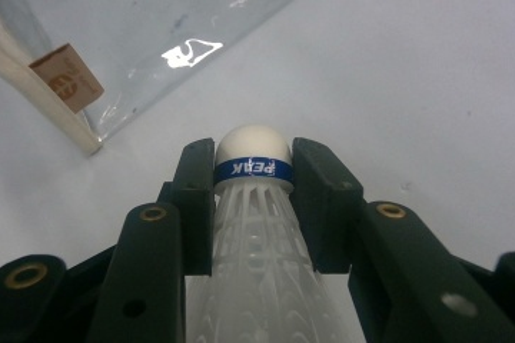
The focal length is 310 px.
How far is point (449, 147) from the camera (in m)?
0.141
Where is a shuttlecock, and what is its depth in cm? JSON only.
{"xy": [251, 215], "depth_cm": 9.1}
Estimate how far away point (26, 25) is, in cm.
20.6
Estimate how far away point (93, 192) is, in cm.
16.0
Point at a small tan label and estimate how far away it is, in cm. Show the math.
Position in the image: (66, 76)
Endpoints: (49, 55), (92, 100)
Size in pixels = √((92 − 49)² + (100 − 55)²) = 62 px
Actual size ≈ 2.7 cm
Distance = focal length × actual size ÷ size in pixels = 310 × 2.7 ÷ 62 = 13.5 cm
